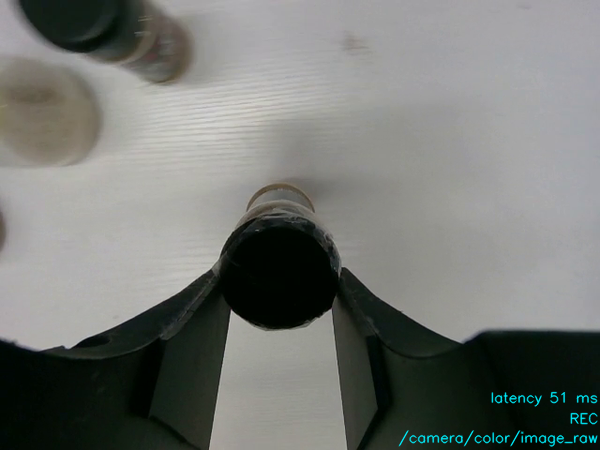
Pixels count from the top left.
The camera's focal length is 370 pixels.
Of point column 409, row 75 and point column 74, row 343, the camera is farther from point column 74, row 343.
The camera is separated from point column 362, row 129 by 240 millimeters.
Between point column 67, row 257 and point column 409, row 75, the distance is 261 millimeters.
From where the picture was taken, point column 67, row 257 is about 255 millimeters away.
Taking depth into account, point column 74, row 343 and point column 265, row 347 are 143 millimeters apart.
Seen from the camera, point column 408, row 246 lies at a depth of 261 millimeters.
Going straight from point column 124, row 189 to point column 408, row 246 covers 200 millimeters.
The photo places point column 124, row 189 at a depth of 244 millimeters.
